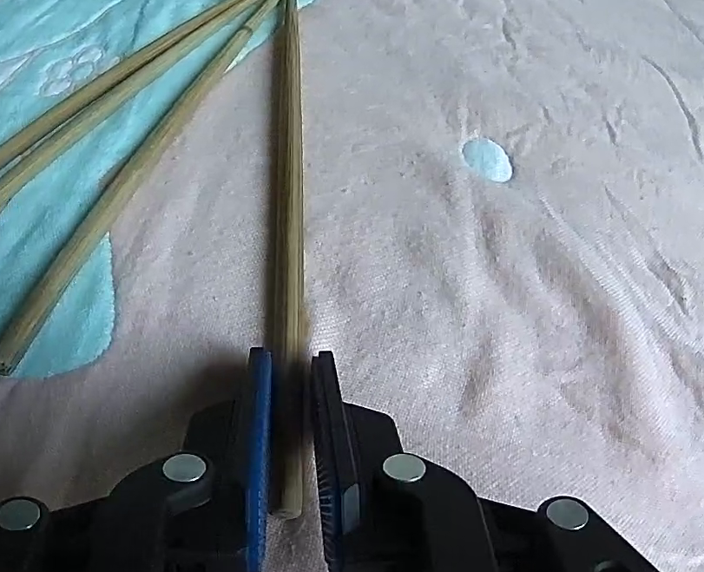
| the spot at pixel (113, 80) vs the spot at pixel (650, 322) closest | spot at pixel (650, 322) |
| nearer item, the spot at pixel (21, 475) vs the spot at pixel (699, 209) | spot at pixel (21, 475) |
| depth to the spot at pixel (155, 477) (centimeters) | 7 |
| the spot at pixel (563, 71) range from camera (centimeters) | 23 |
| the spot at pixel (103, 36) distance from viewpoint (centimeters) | 21 |
